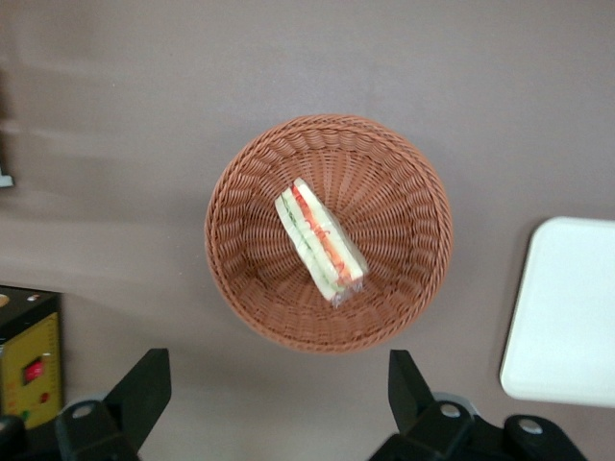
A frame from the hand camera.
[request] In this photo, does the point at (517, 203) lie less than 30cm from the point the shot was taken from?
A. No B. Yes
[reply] A
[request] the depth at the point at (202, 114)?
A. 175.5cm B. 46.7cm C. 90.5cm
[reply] B
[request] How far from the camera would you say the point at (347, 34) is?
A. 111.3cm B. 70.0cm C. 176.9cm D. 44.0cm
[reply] D
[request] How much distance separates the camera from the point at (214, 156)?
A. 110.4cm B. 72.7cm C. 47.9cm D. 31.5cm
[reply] C
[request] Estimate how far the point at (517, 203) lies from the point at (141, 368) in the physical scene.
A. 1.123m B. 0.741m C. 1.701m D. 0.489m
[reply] D
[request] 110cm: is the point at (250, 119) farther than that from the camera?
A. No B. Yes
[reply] A
